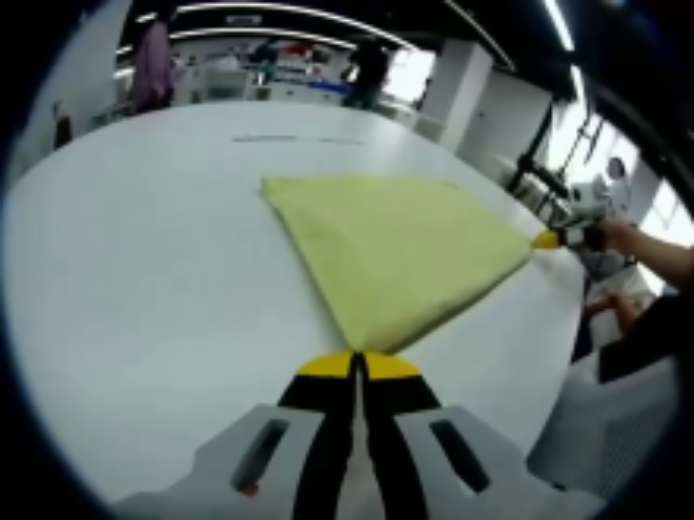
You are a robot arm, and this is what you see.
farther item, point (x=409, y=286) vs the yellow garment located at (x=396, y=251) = The yellow garment located at (x=396, y=251).
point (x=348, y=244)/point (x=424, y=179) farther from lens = Point (x=424, y=179).
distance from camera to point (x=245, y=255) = 17cm.
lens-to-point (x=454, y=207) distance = 34cm.
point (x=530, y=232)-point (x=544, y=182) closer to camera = Point (x=530, y=232).
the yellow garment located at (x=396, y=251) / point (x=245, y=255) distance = 13cm.
